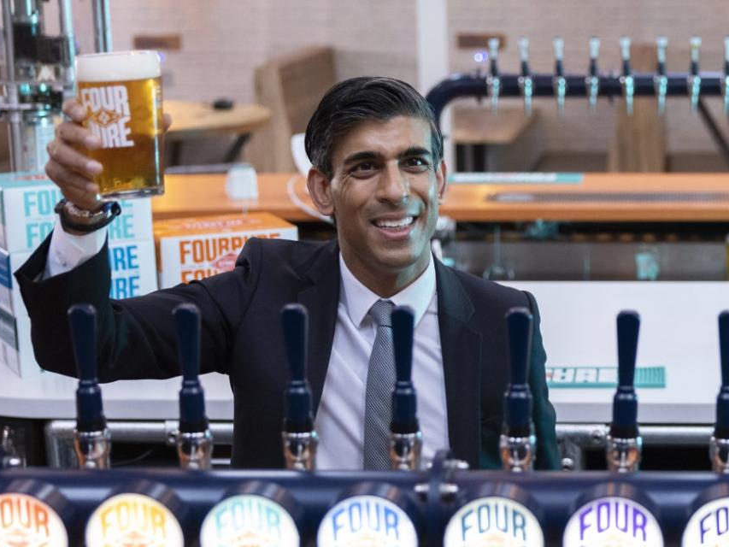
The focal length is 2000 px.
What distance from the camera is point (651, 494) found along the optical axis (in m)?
1.71

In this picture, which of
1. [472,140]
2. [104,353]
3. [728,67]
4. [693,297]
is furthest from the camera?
[472,140]

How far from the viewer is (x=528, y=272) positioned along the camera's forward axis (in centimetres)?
642

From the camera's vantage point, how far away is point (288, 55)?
41.1 ft

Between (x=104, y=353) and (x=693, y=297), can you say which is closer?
(x=104, y=353)

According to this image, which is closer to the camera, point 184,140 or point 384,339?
point 384,339

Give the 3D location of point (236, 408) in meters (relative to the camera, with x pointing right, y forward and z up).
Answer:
(-0.18, 2.78, -0.19)

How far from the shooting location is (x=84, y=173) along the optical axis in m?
2.24

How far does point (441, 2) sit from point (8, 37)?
3778mm

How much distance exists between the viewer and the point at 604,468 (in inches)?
151

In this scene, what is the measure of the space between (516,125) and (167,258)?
742 centimetres

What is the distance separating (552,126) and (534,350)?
32.7ft

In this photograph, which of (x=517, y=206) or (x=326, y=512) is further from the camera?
(x=517, y=206)

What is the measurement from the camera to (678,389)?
3624 mm

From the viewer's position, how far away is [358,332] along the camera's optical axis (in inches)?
109

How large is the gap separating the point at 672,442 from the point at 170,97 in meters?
10.3

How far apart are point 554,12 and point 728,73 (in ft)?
22.2

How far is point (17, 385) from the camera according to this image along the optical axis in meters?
3.85

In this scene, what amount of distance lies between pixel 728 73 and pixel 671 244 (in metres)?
0.77

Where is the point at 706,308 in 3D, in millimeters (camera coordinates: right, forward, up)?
(759, 4436, -79)

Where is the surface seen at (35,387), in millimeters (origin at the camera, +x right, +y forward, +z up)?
(-632, 3834, -219)

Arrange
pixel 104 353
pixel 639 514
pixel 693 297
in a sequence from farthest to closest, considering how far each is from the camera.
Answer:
pixel 693 297 → pixel 104 353 → pixel 639 514

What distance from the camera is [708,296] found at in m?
4.57
